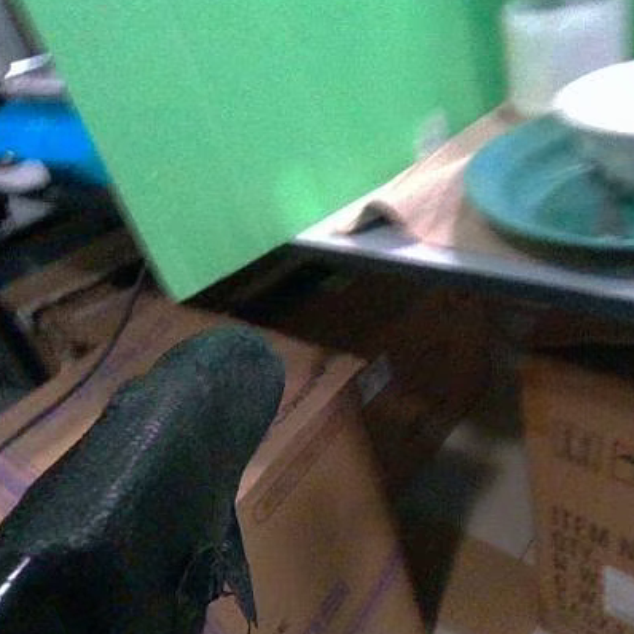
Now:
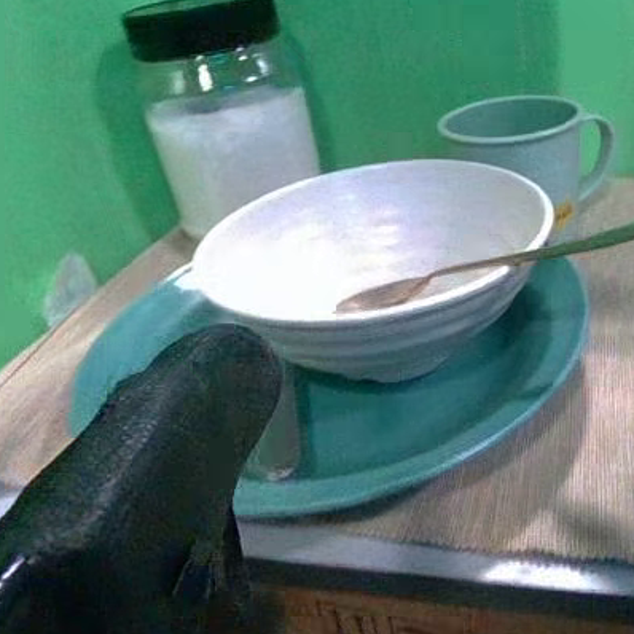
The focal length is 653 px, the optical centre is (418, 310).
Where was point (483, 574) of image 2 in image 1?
out of view
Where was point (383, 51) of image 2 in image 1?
out of view
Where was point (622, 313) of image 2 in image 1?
out of view
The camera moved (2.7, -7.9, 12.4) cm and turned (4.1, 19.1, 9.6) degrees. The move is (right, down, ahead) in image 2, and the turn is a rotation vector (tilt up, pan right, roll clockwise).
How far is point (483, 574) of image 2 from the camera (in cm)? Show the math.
Same point in image 1: out of view, so can't triangulate
Depth ≈ 21.7 cm
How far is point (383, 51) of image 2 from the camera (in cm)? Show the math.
Same point in image 1: out of view, so can't triangulate
Depth ≈ 46.9 cm
